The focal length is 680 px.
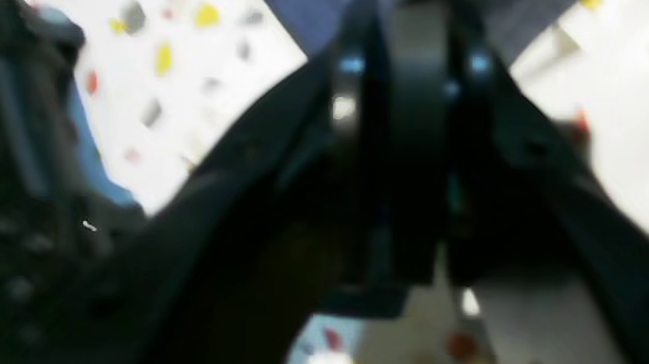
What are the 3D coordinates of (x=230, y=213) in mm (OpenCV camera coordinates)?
(-10, 3, 79)

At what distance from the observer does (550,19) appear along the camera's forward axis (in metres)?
0.18

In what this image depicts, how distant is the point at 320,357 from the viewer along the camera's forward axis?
9.27 inches

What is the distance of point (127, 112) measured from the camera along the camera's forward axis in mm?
274

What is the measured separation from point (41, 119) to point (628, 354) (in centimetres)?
23.0

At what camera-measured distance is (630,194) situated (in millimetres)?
174

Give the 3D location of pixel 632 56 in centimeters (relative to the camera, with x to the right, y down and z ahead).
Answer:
(8.3, -3.3, 17.1)

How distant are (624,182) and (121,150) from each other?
190 mm

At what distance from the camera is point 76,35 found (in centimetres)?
28.0

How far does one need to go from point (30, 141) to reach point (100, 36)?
0.06 m

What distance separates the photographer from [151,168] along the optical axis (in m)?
0.27

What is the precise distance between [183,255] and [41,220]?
0.18 m

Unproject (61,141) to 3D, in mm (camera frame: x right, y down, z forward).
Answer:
(-92, -16, 253)

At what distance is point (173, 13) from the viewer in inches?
10.12

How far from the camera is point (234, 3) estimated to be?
242 millimetres

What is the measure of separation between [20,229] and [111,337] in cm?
19.6

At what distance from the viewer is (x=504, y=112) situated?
0.09 meters
